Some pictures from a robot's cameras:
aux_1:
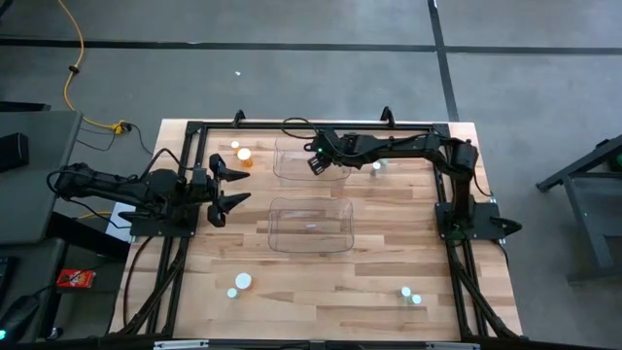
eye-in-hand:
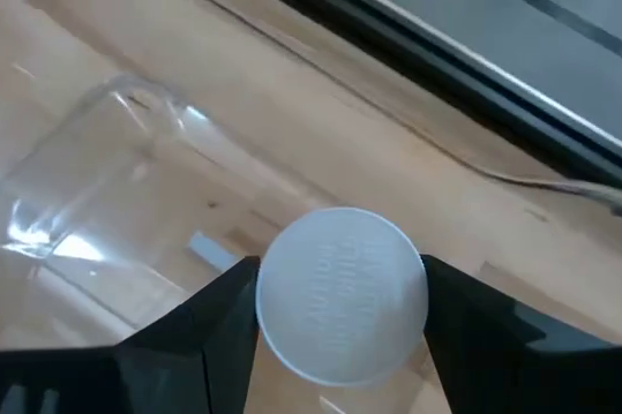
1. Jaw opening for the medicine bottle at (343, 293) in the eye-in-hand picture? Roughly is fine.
42 mm
